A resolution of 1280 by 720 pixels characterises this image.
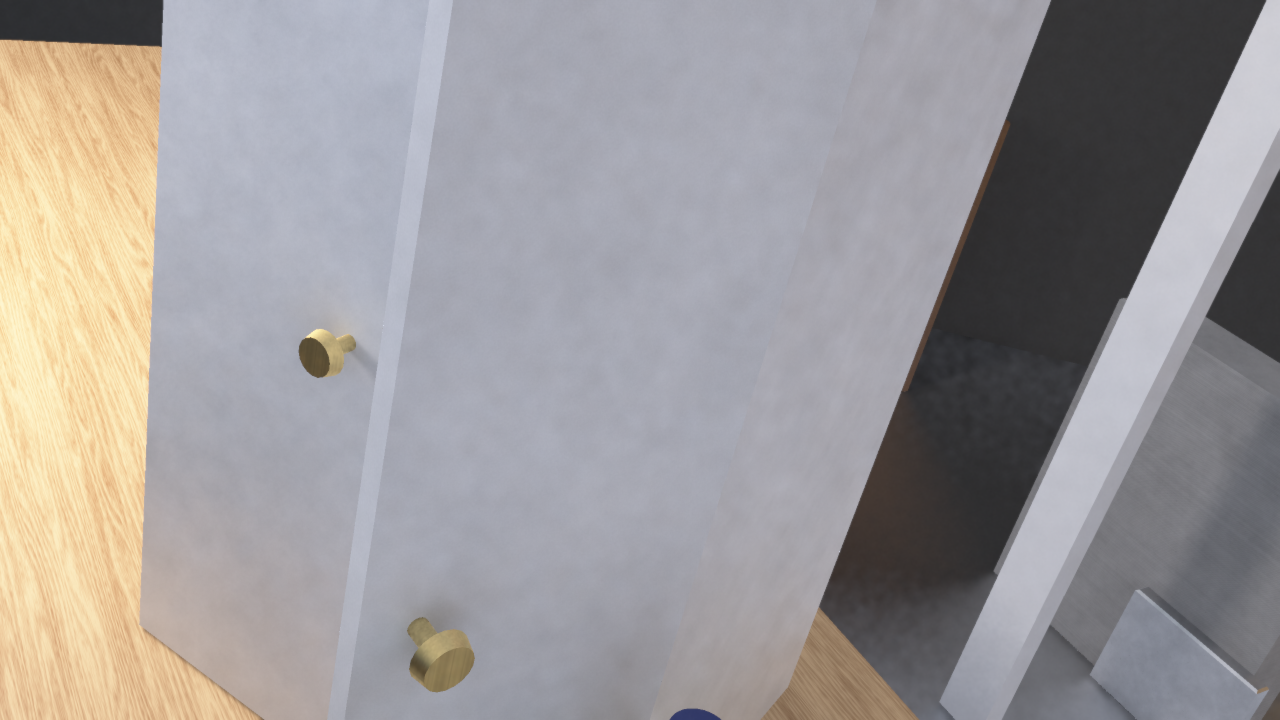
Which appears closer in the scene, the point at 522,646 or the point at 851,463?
the point at 522,646

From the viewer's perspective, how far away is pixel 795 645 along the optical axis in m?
1.00

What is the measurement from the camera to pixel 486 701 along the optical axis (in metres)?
0.60

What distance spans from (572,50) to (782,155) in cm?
12.6

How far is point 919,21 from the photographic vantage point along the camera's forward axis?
58.2cm

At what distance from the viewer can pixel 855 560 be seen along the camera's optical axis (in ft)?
7.93

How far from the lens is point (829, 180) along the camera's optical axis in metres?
0.57

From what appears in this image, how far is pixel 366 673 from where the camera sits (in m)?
0.54

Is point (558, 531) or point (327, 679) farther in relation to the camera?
point (327, 679)

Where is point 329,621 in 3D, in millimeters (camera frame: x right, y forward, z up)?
(-201, 824, -170)

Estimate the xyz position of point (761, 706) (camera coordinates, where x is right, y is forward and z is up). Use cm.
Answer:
(9.5, 99.5, -27.1)

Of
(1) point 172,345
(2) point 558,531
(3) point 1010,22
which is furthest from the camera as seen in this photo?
(1) point 172,345

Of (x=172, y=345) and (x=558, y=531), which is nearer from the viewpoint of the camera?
(x=558, y=531)

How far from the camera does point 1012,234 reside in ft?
10.68

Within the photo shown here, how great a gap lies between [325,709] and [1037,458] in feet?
7.69

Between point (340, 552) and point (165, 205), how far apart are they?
0.24 metres

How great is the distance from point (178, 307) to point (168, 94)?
137 millimetres

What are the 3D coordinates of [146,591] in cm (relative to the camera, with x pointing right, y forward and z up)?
(-36.2, 93.2, -17.0)

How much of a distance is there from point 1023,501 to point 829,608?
68.8 centimetres

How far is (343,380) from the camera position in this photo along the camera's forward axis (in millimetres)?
743

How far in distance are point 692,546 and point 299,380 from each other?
27.4cm

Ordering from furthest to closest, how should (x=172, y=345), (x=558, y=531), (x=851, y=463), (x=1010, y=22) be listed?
(x=851, y=463) → (x=172, y=345) → (x=1010, y=22) → (x=558, y=531)

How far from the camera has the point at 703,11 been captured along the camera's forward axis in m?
0.46
